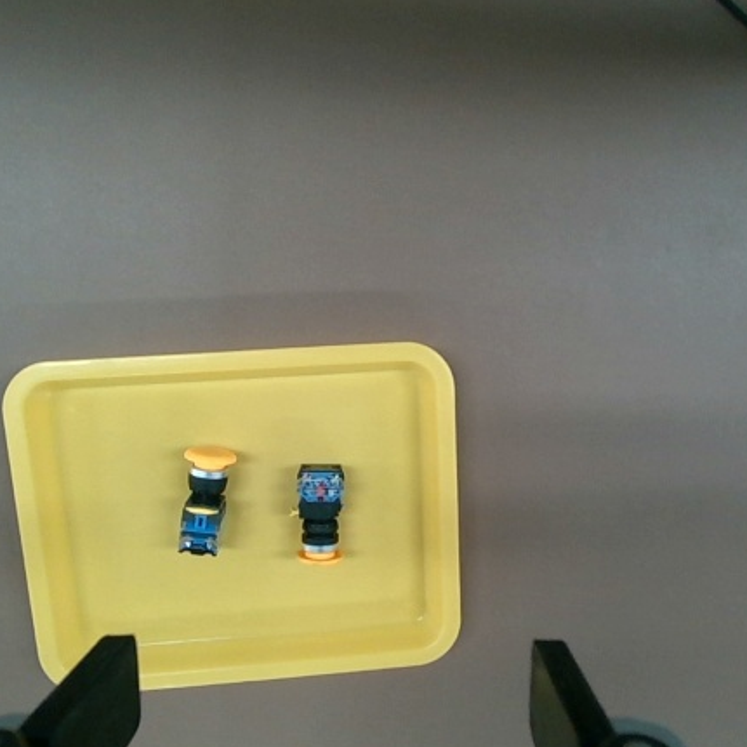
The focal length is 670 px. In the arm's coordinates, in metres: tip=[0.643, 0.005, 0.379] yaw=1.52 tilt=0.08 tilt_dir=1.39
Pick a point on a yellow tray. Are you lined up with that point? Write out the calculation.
Yellow tray: pixel (101, 431)
Going straight down, the gripper lands at: (329, 427)
Error right in the picture ≈ -0.178 m
Error up in the picture ≈ 0.001 m
Picture right, in the arm's axes = (cos(yaw), sin(yaw)) = (cos(1.52), sin(1.52)) = (0.051, 0.999)
Picture up, in the arm's axes = (-sin(yaw), cos(yaw)) = (-0.999, 0.051)
Move = error right × picture right + error up × picture up = -0.178 × (0.051, 0.999) + 0.001 × (-0.999, 0.051) = (-0.010, -0.178) m
New position = tip + move = (0.643, 0.005) + (-0.010, -0.178) = (0.633, -0.173) m
Length of the move = √((-0.010)² + (-0.178)²) = 0.178 m
Lined up (within 0.02 m)? 0.178 ≥ 0.02, so no
